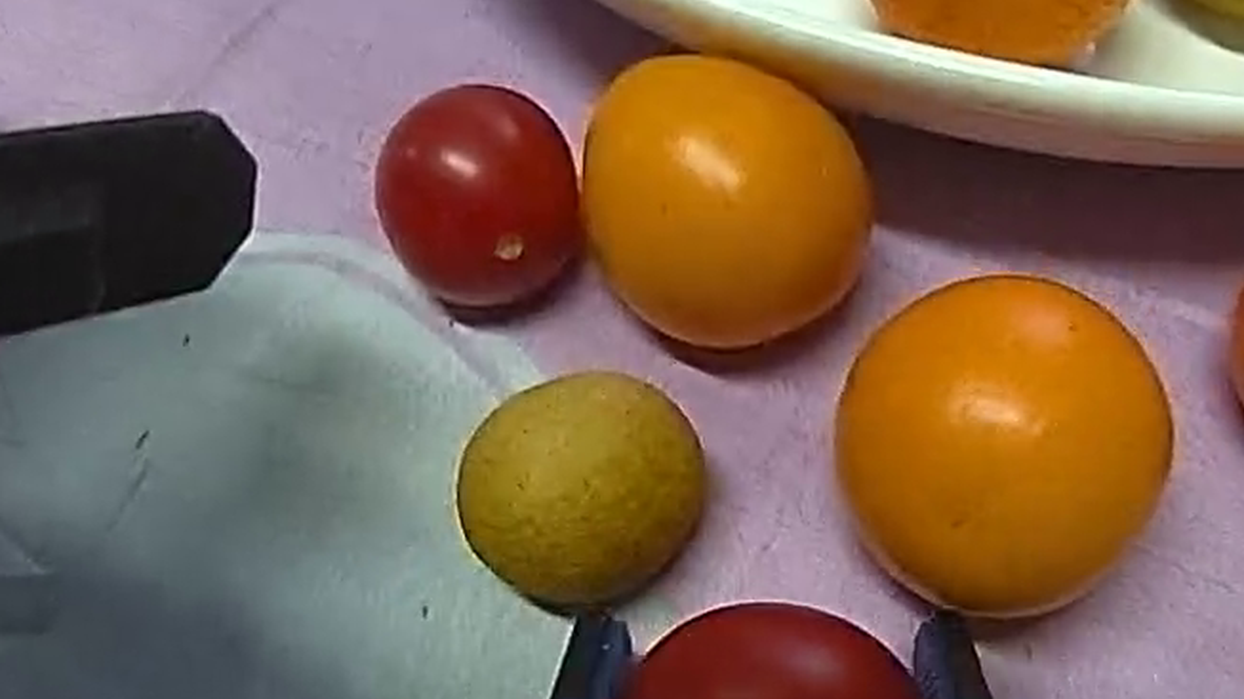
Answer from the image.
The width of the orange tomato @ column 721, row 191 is 3.6 centimetres.
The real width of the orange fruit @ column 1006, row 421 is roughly 3.6 centimetres.
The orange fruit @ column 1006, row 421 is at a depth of 11.6 centimetres.
